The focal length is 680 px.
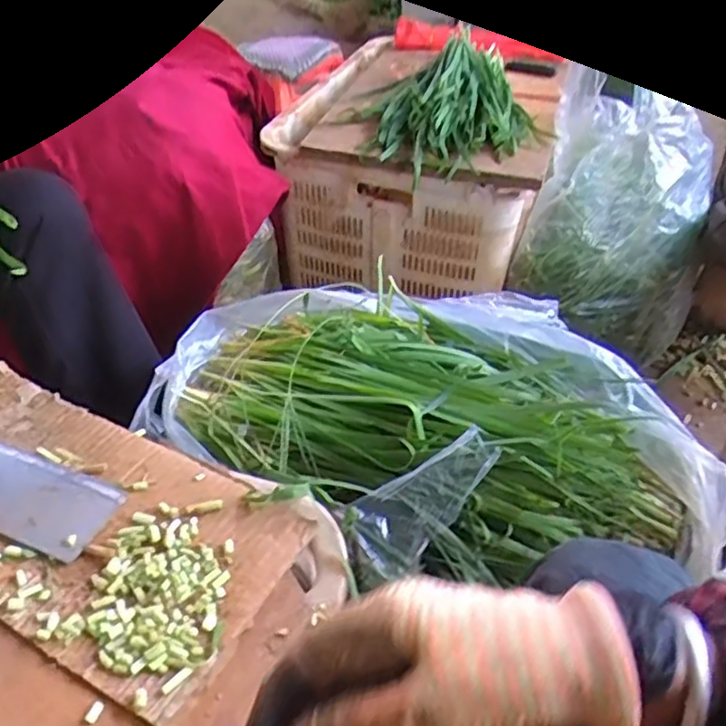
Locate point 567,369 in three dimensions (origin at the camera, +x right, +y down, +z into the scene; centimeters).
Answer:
(21.0, 0.7, 69.8)

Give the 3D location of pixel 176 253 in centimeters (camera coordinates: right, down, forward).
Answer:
(-26.4, -15.5, 96.3)

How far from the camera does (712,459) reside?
0.574 metres

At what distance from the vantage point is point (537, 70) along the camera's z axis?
1.246m

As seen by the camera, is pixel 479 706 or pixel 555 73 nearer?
pixel 479 706

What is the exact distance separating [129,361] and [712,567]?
64.4 centimetres

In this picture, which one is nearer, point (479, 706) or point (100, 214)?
point (479, 706)

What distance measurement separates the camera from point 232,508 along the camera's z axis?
1.720 ft

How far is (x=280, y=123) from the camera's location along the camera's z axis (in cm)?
112.7

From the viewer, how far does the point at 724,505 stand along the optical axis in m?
0.566

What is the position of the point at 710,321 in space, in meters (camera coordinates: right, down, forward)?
(0.542, -0.064, 1.059)

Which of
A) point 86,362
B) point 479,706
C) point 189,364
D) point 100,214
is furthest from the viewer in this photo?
point 100,214

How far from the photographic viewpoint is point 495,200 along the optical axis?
96.0 cm

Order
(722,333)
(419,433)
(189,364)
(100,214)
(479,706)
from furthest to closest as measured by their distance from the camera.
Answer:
1. (722,333)
2. (100,214)
3. (189,364)
4. (419,433)
5. (479,706)

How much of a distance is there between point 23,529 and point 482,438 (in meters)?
0.376

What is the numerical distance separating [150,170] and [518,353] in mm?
544

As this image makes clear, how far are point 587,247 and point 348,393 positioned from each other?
0.527 meters

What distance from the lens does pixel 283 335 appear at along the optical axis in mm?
755

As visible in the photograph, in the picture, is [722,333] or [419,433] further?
[722,333]

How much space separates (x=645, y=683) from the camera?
9.98 inches

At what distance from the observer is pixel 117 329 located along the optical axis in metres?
0.806

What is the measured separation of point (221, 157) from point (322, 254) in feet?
0.997

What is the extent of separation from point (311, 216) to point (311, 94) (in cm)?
29.4
